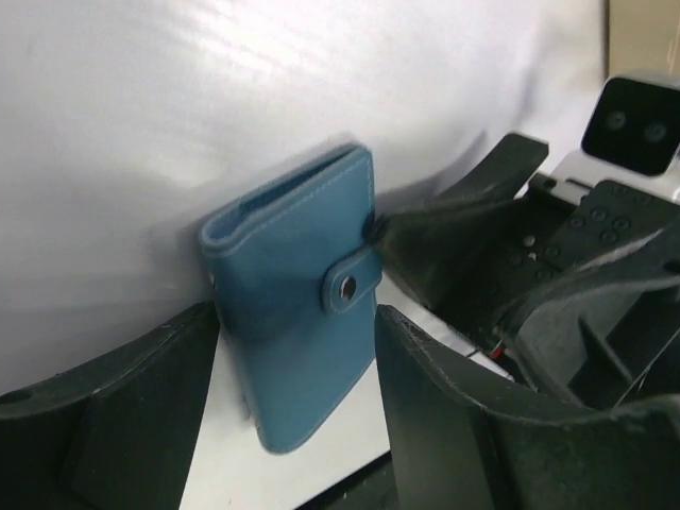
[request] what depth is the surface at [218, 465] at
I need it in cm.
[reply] 18.7 cm.
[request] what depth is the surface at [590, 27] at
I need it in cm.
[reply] 28.4 cm.
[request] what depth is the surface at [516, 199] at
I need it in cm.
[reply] 21.7 cm.
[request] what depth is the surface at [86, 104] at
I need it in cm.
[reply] 9.4 cm.
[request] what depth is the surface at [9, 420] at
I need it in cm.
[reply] 4.9 cm.
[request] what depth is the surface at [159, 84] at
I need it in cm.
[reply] 10.4 cm.
